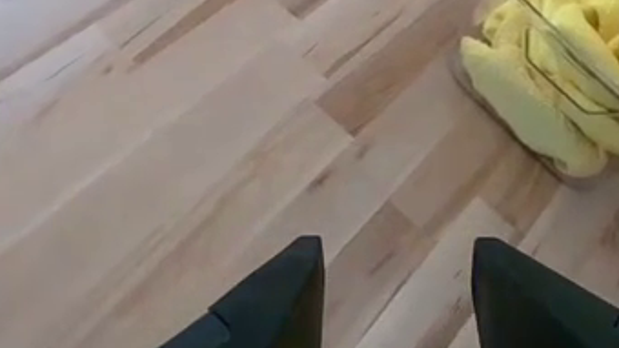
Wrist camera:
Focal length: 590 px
The distance from the camera to point (341, 301) comes out to 357 millimetres.
The estimated depth of point (264, 62) from the camera is 417 millimetres.
From the viewpoint of this photo, point (243, 194) is 374 millimetres away.
The distance between the lens and point (84, 70) is 388 millimetres.
Point (19, 341) sits 317 millimetres from the camera.
From the lens, point (104, 237) is about 347 millimetres away.
